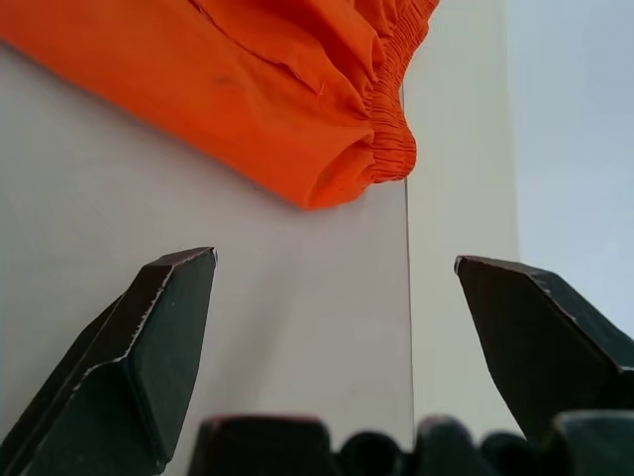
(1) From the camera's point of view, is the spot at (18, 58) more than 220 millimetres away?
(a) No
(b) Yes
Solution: (a)
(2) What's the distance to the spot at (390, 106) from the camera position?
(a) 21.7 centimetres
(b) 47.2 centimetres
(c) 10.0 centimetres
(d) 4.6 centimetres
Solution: (a)
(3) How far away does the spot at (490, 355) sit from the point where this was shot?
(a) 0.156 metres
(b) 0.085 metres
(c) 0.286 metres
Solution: (b)
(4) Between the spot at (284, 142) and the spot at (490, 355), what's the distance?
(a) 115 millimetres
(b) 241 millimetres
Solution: (a)
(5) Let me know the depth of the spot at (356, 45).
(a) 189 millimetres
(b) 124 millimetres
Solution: (a)
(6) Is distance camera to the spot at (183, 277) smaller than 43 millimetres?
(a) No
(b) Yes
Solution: (a)
